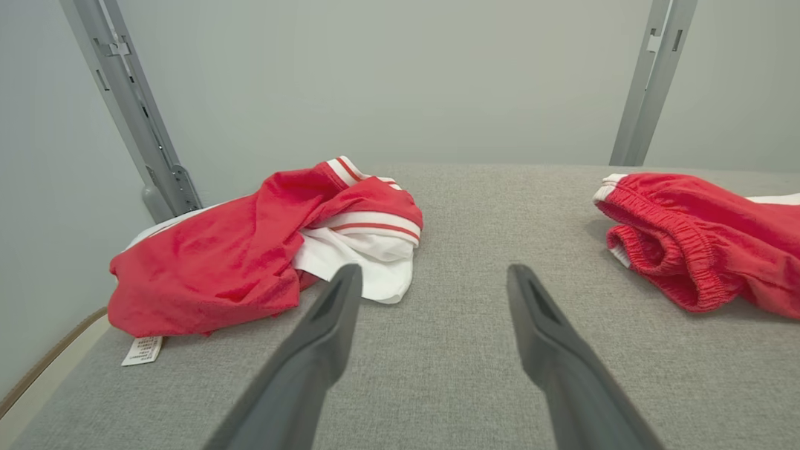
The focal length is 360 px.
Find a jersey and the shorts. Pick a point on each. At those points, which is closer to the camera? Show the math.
Jersey: pixel (245, 253), depth ~ 27.9 cm
Shorts: pixel (750, 244), depth ~ 23.2 cm
Depths: 23.2 < 27.9
Answer: shorts
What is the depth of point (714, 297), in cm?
23.1
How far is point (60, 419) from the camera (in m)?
0.218
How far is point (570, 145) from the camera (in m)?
0.747
